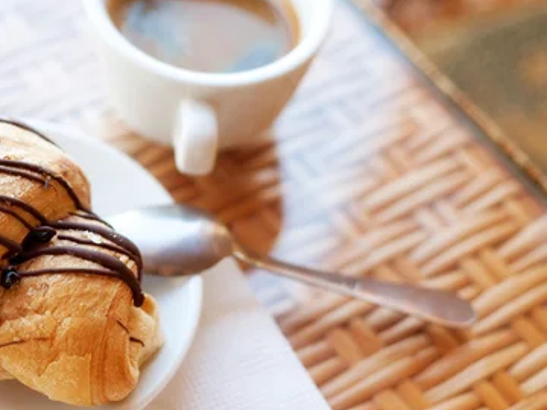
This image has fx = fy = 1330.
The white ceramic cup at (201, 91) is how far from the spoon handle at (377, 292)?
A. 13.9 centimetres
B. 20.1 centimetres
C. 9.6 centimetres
C
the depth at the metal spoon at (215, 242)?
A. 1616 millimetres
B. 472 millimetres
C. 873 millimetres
B
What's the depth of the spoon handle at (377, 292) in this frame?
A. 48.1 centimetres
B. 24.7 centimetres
A
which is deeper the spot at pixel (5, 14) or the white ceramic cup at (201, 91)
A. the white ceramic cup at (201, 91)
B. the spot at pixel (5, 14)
B
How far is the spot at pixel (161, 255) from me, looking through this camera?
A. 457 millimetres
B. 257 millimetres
A
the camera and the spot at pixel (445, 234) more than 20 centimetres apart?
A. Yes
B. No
A
